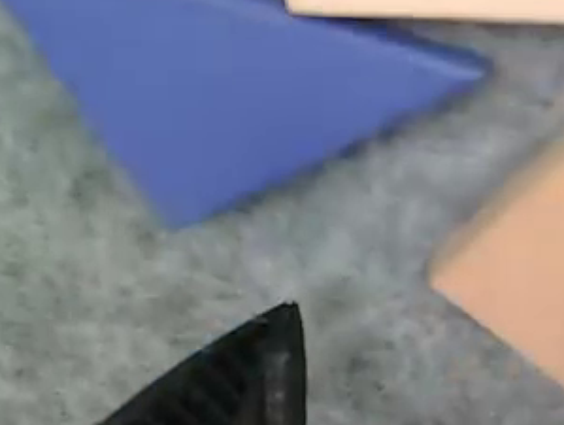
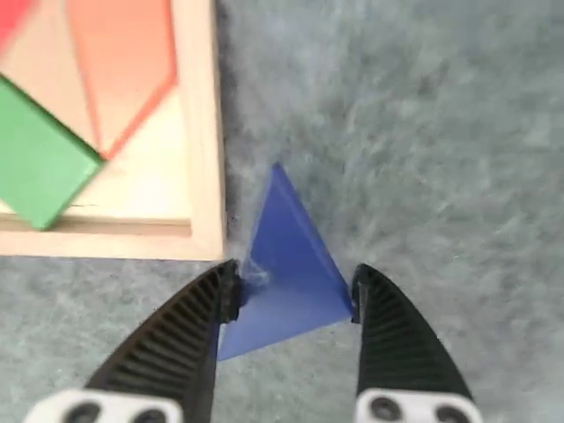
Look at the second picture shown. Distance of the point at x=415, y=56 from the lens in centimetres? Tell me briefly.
The camera is 12.0 cm from the point at x=415, y=56.

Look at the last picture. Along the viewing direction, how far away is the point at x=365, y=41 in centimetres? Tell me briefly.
Somewhere near 11.9 cm.

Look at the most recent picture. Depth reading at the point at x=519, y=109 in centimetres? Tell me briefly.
Around 12.6 cm.

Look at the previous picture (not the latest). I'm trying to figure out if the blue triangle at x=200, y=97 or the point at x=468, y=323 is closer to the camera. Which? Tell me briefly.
The blue triangle at x=200, y=97 is closer to the camera.

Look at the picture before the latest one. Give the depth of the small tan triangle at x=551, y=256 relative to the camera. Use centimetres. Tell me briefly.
12.0 cm, roughly.

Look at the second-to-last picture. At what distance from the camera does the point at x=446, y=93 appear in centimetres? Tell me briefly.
10.8 cm, roughly.

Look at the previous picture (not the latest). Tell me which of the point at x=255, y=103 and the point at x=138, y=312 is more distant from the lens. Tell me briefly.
My answer is the point at x=138, y=312.

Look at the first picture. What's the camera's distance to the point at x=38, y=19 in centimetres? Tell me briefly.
It's about 11.0 cm away.

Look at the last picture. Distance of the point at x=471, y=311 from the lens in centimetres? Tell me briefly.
Depth: 16.1 cm.

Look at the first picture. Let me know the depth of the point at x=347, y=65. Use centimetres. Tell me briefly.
Approximately 10.8 cm.

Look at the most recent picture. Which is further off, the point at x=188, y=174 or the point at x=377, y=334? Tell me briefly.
That would be the point at x=188, y=174.

